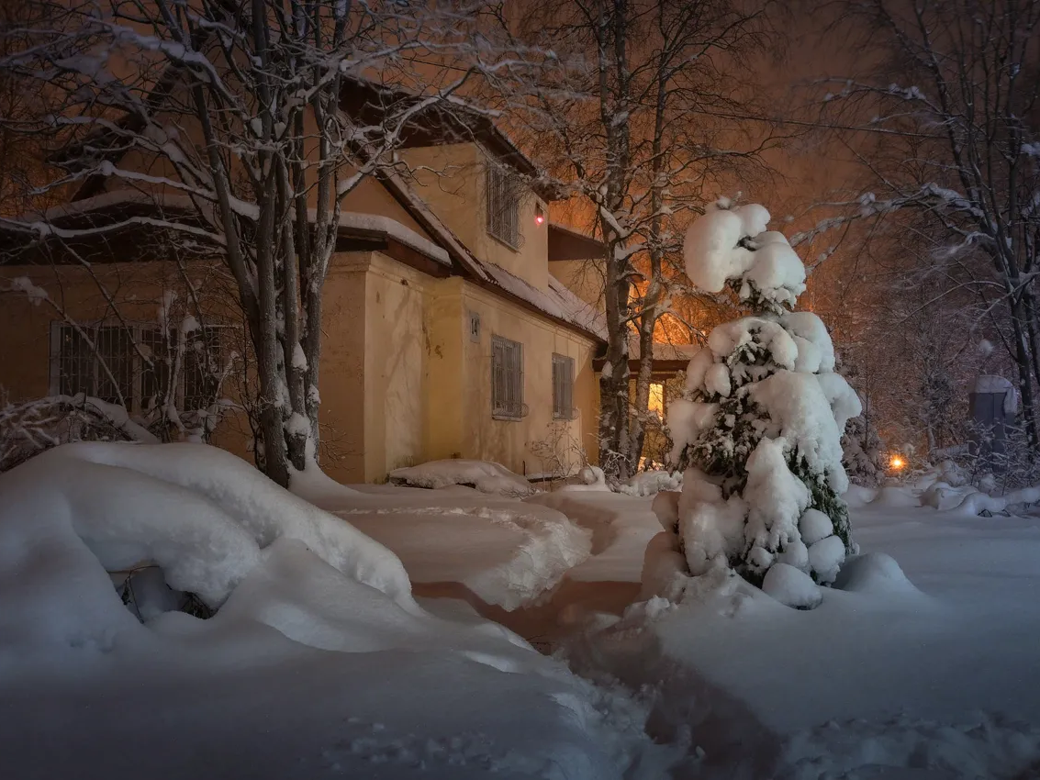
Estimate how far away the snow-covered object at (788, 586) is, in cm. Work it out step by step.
Edge pixels: (766, 573), (820, 602)
Real size: about 36.0 cm
Size in pixels = sqrt((820 - 766)^2 + (602 - 573)^2) = 61 px
Focal length: about 840 px
Distance = focal length * real size / size in pixels = 840 * 36.0 / 61 = 495.7 cm
